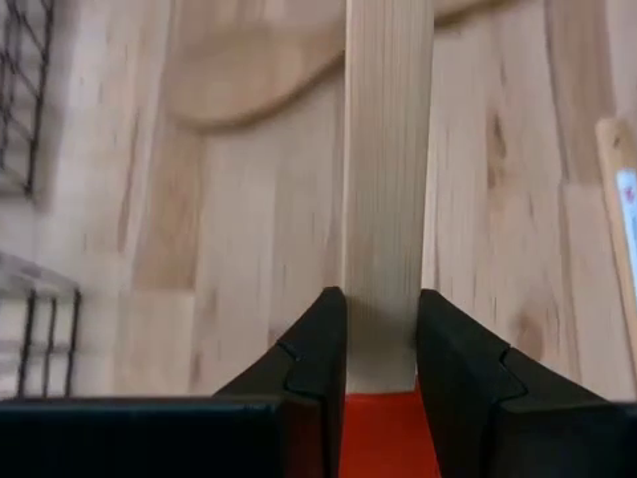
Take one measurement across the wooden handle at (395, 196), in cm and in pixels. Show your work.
Real size ≈ 1.7 cm
Edges: (344, 195), (425, 197)
Apparent size = √((425 - 344)² + (197 - 195)²) = 81 px
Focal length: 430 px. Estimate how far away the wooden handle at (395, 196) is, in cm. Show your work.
Depth = focal length × real size / apparent size = 430 × 1.7 / 81 = 9.0 cm
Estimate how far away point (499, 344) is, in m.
0.075
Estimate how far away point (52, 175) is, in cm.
26.2
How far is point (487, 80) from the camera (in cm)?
28.3
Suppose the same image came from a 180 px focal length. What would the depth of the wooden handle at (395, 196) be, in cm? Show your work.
Depth = focal length × real size / apparent size = 180 × 1.7 / 81 = 3.8 cm
